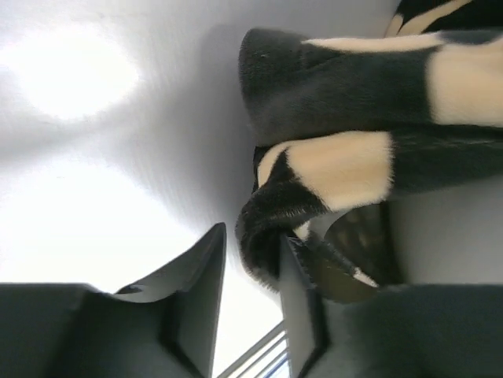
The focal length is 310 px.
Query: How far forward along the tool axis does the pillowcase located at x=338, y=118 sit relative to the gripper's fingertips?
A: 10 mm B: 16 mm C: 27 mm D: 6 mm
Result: C: 27 mm
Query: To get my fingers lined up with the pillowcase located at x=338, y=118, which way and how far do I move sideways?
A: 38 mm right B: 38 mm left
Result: A: 38 mm right
